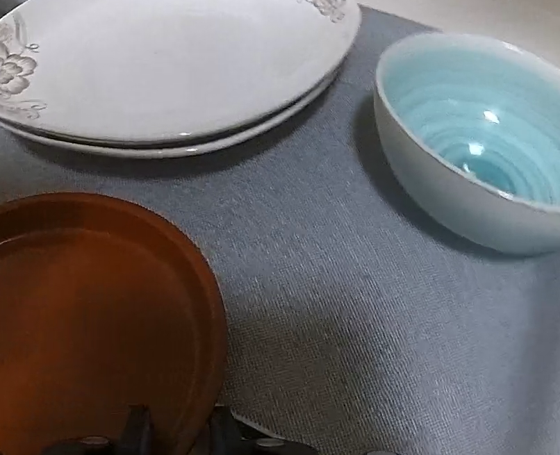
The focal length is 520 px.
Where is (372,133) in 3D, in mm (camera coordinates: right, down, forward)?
(48, -49, 261)

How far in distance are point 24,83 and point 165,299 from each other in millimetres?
178

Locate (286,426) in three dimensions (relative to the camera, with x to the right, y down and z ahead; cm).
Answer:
(0.4, 6.6, 16.5)

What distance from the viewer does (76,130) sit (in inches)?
7.76

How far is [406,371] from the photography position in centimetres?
17.9

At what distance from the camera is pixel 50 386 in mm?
150

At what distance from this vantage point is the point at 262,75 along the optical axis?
10.79 inches

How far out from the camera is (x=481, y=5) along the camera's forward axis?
389 mm

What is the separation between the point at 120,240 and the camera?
0.18 metres

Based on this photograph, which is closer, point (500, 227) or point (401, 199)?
point (500, 227)

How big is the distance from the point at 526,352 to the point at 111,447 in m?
0.16

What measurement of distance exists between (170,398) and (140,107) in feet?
0.55

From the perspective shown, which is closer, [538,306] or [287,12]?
[538,306]

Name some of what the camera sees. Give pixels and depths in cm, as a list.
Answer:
- turquoise bowl [502,150]: 25.0 cm

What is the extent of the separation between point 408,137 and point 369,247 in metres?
0.05

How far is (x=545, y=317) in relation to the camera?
0.19 metres

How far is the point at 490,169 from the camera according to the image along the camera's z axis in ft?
0.81

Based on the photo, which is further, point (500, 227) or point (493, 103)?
point (493, 103)
